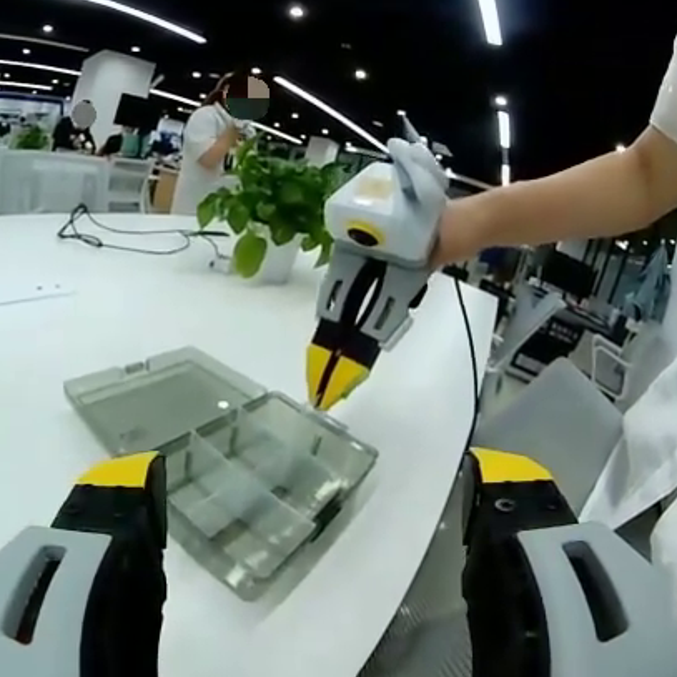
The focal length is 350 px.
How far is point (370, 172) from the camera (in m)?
0.221
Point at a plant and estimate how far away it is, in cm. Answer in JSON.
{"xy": [275, 205], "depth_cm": 69.1}
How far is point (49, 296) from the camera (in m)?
0.423
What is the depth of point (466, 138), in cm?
470.3
